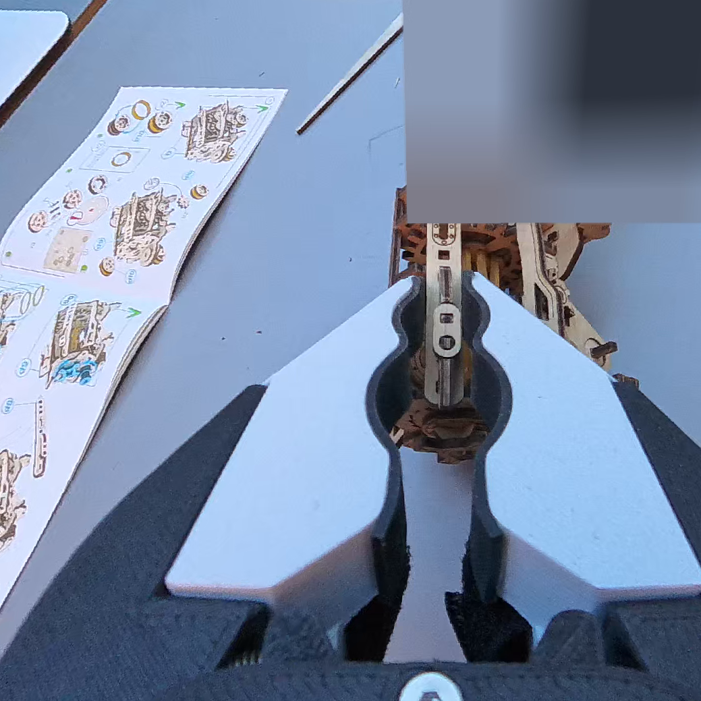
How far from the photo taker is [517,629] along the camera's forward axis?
0.170 meters

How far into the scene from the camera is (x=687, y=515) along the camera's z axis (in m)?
0.066

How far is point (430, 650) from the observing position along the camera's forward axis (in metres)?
0.181

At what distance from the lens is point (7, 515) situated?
28.1cm

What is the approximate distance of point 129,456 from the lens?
26.9 cm

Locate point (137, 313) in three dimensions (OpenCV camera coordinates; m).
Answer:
(-0.102, -0.020, 0.298)

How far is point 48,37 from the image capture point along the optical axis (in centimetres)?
48.1

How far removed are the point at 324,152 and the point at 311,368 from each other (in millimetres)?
231

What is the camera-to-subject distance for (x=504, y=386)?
0.303 ft

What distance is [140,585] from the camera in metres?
0.072

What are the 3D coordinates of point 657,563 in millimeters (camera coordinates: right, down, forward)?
(38, 26, 61)

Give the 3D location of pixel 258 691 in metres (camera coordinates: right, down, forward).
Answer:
(-0.008, 0.032, 0.055)

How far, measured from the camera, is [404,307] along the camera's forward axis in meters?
0.118
